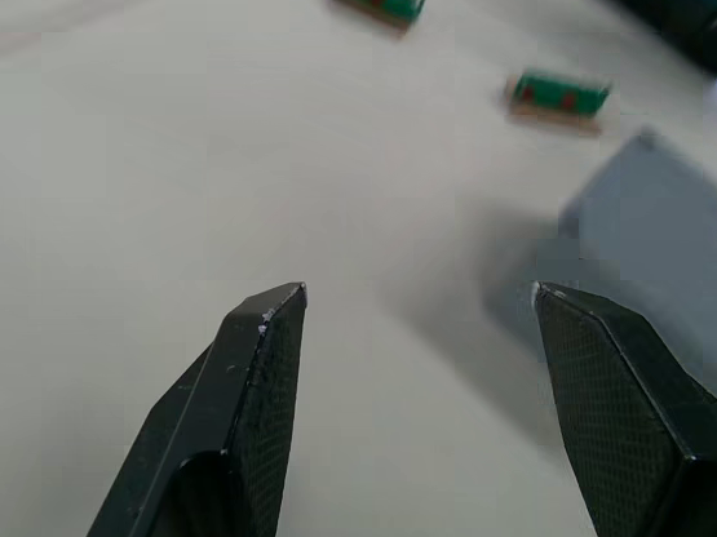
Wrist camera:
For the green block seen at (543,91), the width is 0.016 meters.
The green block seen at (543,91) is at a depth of 0.265 meters.
